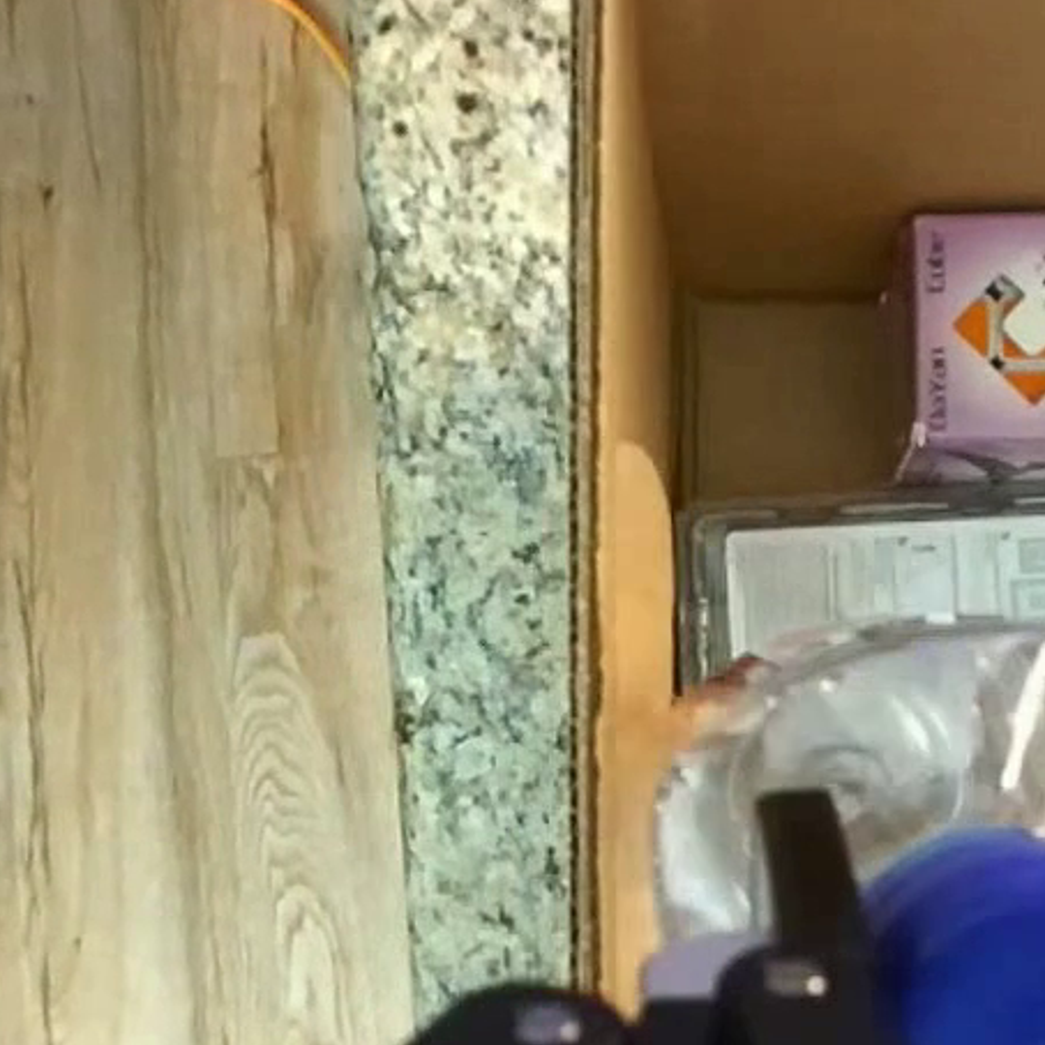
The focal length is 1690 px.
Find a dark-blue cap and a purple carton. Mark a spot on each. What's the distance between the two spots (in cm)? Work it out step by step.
Dark-blue cap: at (1032, 965), depth ≈ 14.7 cm
Purple carton: at (1023, 284), depth ≈ 44.1 cm
Offset across the image ≈ 15.1 cm
Depth offset = 44.1 − 14.7 = 29.4 cm
Distance = √(offset across the image² + depth offset²) = √(15.1² + 29.4²) = 33.1 cm
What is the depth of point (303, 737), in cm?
138.1
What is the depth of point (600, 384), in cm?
24.8
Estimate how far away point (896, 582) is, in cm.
47.5
